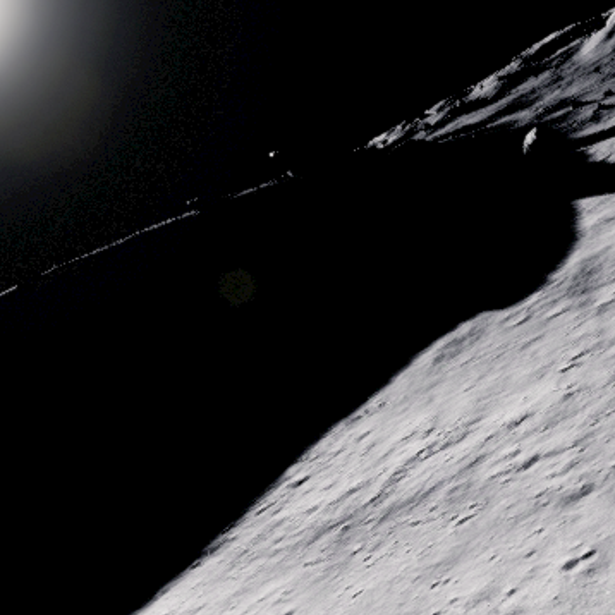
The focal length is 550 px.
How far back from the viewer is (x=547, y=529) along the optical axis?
13.1 metres

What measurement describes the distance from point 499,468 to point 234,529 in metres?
13.6

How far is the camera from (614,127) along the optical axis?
2405 inches

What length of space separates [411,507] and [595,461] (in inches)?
238

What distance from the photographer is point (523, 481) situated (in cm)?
1573

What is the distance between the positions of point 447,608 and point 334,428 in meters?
17.1

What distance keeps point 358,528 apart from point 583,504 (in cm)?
809

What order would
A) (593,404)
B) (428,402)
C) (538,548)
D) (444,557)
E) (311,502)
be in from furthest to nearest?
(428,402) → (311,502) → (593,404) → (444,557) → (538,548)

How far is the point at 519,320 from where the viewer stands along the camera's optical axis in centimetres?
2976

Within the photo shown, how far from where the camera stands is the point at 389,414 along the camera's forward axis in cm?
2704

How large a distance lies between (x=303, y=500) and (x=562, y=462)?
475 inches

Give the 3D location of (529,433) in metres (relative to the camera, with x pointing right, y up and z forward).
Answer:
(7.63, -4.43, 18.23)

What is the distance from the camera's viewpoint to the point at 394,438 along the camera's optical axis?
24.3 meters

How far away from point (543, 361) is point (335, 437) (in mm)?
11004

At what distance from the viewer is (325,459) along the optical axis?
2650 centimetres

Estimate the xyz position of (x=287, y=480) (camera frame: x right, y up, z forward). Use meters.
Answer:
(-0.96, -8.85, 26.86)

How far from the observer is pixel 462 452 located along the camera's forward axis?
63.9 feet

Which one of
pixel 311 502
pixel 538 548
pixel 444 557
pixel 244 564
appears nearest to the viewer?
pixel 538 548

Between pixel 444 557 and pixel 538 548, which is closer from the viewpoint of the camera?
pixel 538 548

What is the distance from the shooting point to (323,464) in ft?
85.5

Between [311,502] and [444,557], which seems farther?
[311,502]

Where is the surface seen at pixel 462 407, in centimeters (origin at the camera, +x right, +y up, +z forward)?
(671, -447, 2310)

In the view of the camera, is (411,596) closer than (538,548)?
No
